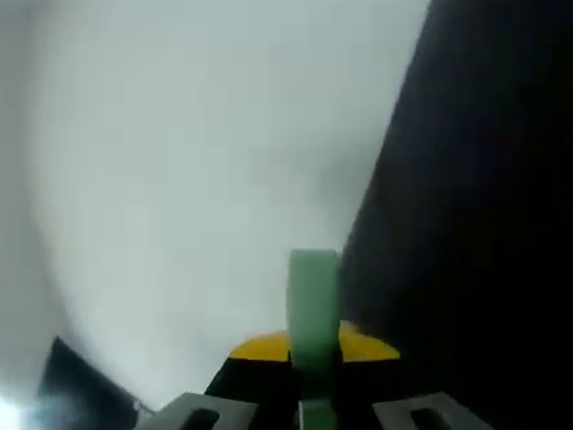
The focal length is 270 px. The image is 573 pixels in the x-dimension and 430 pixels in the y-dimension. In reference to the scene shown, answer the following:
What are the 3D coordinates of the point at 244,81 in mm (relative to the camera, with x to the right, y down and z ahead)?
(-105, -314, 576)

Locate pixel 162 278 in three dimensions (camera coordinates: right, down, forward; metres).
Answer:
(-0.460, 0.235, 0.903)

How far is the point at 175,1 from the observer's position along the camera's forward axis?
1.707ft

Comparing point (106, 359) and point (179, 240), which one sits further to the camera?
point (106, 359)

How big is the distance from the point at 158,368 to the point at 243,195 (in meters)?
1.283

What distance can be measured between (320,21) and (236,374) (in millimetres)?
633

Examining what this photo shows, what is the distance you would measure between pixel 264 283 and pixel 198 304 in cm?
30.5

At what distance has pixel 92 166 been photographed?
0.802 metres

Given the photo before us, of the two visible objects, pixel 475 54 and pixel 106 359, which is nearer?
pixel 475 54

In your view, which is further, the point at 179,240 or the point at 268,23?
the point at 179,240

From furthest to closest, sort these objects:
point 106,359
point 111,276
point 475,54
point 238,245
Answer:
point 106,359, point 111,276, point 238,245, point 475,54

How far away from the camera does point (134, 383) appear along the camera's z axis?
1.576m

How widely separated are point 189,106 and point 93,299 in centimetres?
124.6

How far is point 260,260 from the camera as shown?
756 millimetres

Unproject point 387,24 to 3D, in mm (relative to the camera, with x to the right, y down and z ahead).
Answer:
(208, -414, 447)

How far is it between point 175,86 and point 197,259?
1.708 ft

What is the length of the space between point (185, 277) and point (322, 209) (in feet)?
1.756

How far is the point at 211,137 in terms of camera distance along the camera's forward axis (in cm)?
64.9

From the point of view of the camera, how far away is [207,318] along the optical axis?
92.4cm

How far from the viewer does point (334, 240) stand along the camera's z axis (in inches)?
26.53

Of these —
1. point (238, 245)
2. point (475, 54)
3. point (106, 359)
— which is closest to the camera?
point (475, 54)

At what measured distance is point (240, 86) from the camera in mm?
582

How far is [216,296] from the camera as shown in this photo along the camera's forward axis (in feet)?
2.828
